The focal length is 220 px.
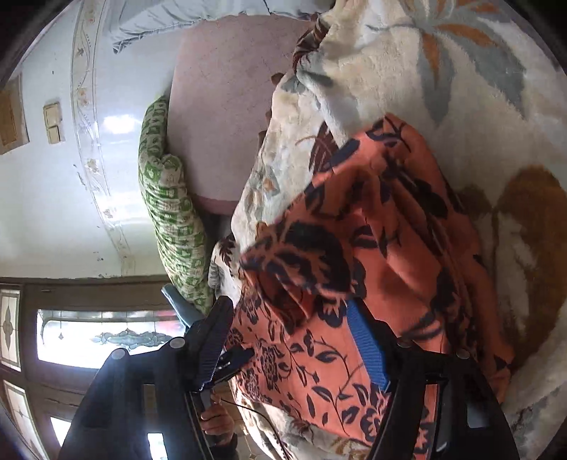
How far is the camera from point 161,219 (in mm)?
460

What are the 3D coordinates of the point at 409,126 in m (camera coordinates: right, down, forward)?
(0.072, -0.070, 0.103)

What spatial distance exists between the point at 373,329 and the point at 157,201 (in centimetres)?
49.0

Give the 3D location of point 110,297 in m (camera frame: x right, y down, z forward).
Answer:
(-1.129, 0.350, 1.014)

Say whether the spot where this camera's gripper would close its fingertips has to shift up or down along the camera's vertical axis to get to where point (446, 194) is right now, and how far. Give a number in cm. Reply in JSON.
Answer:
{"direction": "up", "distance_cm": 6.2}

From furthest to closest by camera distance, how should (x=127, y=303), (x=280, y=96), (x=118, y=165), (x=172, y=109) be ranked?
(x=127, y=303)
(x=118, y=165)
(x=172, y=109)
(x=280, y=96)

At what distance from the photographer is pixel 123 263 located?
1.144 meters

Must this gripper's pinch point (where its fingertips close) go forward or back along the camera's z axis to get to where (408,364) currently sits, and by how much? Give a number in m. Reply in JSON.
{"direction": "back", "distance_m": 0.069}

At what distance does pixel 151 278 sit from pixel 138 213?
0.527 metres

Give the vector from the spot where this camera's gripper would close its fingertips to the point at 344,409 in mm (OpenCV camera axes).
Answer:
(48, 108, 15)

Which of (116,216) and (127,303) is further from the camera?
(127,303)

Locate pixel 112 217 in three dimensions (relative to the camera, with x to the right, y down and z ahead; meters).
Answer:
(-0.861, -0.125, 0.811)

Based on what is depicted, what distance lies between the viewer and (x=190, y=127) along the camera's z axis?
365mm

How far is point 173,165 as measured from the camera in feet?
1.282

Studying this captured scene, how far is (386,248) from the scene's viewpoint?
3.55 inches

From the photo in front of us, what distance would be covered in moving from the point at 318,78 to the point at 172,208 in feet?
1.355

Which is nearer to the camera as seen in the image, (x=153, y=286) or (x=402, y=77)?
(x=402, y=77)

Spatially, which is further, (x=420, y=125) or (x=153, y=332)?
(x=153, y=332)

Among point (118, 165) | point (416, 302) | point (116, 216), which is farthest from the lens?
point (116, 216)

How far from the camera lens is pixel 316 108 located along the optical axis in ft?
0.674

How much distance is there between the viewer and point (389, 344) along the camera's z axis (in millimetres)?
74

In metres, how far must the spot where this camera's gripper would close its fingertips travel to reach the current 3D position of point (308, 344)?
0.090

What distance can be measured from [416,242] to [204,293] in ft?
2.307

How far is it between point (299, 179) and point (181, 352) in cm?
22.4

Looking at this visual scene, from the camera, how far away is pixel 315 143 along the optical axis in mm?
217

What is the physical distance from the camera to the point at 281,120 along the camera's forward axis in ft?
0.897

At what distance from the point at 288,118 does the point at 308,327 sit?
0.842 ft
